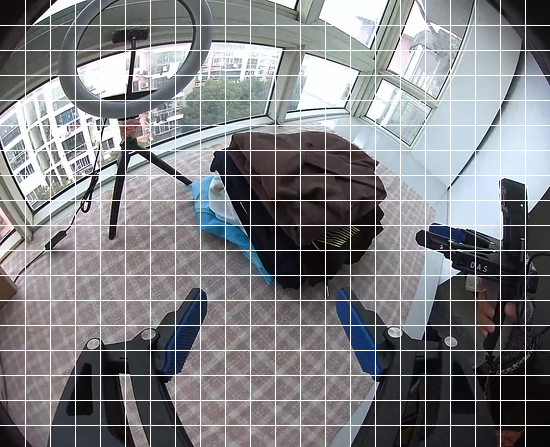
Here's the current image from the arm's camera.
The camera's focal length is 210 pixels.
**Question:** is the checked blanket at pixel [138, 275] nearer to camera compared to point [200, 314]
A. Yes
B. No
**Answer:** B

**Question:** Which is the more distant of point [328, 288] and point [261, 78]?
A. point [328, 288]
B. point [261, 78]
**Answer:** B

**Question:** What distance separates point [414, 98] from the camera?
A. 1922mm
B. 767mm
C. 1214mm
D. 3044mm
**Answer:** B

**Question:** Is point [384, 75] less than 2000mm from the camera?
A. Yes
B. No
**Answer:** A

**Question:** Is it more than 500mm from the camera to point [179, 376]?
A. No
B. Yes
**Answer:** A

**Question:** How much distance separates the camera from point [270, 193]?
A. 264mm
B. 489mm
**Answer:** A

